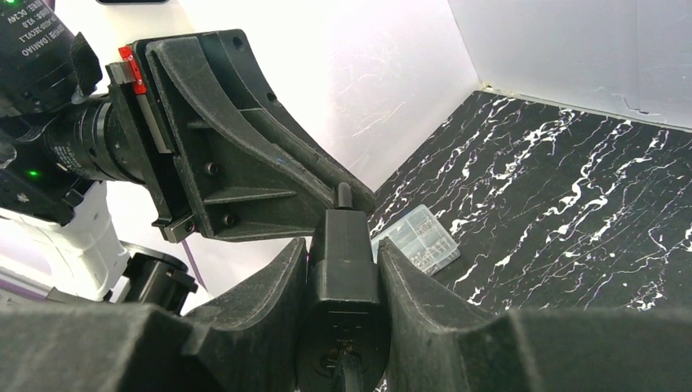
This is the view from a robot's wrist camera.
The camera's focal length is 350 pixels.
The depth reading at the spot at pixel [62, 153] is 21.5 cm.
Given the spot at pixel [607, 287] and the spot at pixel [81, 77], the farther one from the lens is the spot at pixel [607, 287].
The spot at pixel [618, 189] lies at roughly 58.0 cm from the camera.
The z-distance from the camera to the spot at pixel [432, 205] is 78.1 cm.
